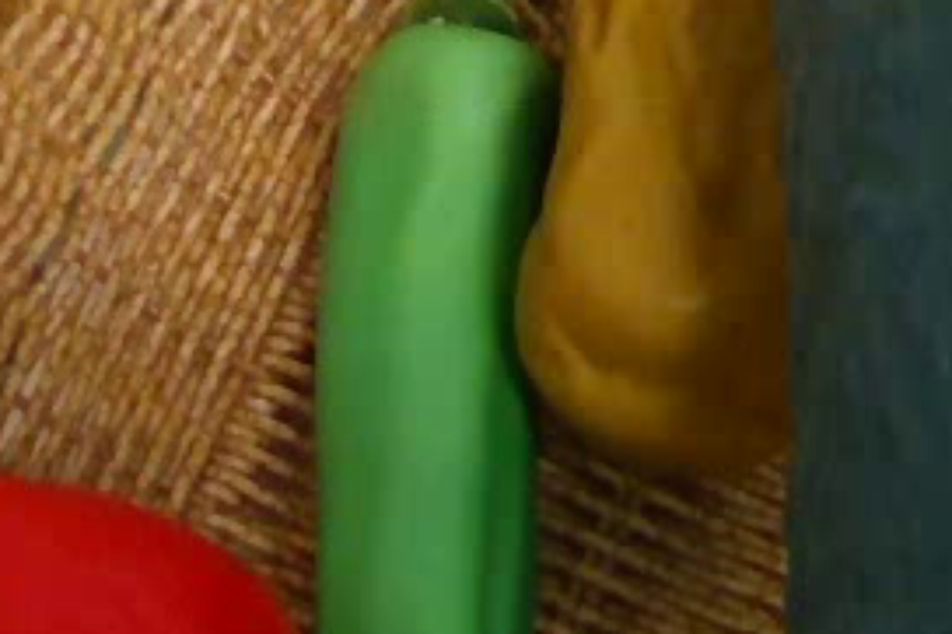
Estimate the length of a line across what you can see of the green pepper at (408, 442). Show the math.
True size ≈ 2.9 cm
Edge pixels: (321, 440), (534, 447)
Size in pixels = sqrt((534 - 321)^2 + (447 - 440)^2) = 213 px
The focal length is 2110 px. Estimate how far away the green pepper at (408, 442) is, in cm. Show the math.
Depth = focal length * true size / size in pixels = 2110 * 2.9 / 213 = 28.7 cm
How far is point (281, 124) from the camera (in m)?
0.32
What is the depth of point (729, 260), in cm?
26.5
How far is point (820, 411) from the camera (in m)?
0.23
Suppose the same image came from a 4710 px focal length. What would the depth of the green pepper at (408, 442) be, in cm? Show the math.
Depth = focal length * true size / size in pixels = 4710 * 2.9 / 213 = 64.1 cm
